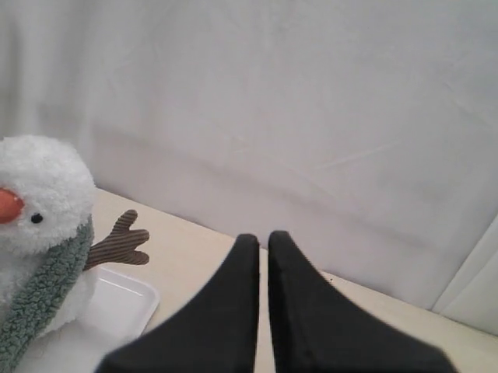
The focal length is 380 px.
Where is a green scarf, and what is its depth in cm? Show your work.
Location: (36, 303)
Endpoints: (28, 282), (60, 306)
Size in pixels = √((60 - 28)² + (306 - 282)²) = 40 px
Actual size ≈ 3.4 cm
Depth = focal length · actual size / size in pixels = 380 · 3.4 / 40 = 32.3 cm
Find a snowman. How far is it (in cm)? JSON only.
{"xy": [49, 258], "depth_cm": 32.4}
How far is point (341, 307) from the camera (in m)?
0.073
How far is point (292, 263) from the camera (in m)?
0.094
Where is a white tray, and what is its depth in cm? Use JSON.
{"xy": [123, 305], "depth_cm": 46.2}
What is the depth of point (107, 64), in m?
0.682
